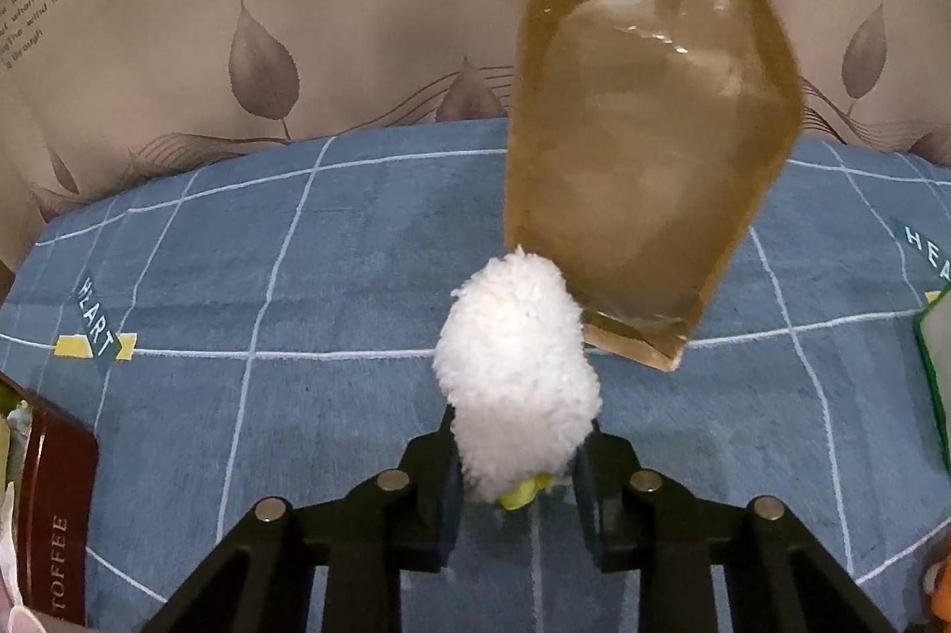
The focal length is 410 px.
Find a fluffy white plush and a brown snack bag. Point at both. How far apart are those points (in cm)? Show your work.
Fluffy white plush: pixel (516, 374), depth ≈ 9.1 cm
Brown snack bag: pixel (657, 108), depth ≈ 7.8 cm
Gap across the image ≈ 6.5 cm
Depth gap = 9.1 - 7.8 = 1.3 cm
Straight-line distance = √(gap across the image² + depth gap²) = √(6.5² + 1.3²) = 6.6 cm
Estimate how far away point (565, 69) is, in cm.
8.1
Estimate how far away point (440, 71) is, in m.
0.229
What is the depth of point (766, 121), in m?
0.066
